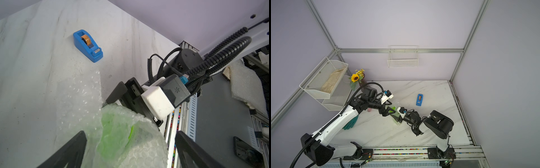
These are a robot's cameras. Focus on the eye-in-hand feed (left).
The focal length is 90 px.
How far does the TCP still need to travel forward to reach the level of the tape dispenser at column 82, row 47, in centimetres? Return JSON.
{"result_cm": 31.0}
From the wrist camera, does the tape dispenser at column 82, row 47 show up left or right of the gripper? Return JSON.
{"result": "left"}
